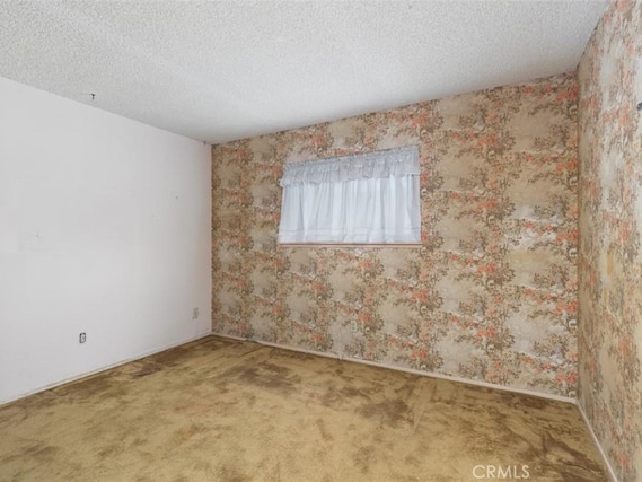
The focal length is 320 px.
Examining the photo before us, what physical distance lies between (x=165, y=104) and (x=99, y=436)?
261 centimetres

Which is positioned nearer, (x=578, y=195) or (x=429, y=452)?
(x=429, y=452)

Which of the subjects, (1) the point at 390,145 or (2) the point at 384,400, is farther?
(1) the point at 390,145

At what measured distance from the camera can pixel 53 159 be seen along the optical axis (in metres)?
2.70

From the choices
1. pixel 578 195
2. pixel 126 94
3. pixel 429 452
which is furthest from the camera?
pixel 126 94

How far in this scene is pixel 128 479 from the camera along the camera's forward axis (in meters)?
1.62

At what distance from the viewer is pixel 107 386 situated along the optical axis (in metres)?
2.65

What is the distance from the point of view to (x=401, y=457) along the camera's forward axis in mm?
1752

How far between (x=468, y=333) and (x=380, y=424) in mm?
1101

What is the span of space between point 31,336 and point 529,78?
14.3 ft

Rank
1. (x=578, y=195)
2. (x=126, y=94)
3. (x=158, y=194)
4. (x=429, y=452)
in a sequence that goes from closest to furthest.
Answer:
(x=429, y=452) < (x=578, y=195) < (x=126, y=94) < (x=158, y=194)

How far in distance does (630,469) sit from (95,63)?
12.3 ft

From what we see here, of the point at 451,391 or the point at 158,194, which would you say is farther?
the point at 158,194

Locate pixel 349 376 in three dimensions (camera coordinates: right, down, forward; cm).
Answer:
(25, 119, 282)

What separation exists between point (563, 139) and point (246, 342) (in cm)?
360

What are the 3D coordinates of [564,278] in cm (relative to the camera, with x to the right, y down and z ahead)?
(178, 27, 234)

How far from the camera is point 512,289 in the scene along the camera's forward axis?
97.9 inches

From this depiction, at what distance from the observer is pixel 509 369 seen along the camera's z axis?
8.23ft

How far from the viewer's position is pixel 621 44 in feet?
4.97

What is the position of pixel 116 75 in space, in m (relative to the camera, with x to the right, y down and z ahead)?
(-1.52, -1.23, 2.39)

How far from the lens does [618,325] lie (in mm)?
1516

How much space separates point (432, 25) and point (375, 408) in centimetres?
247

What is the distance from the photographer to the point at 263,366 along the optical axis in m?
3.09
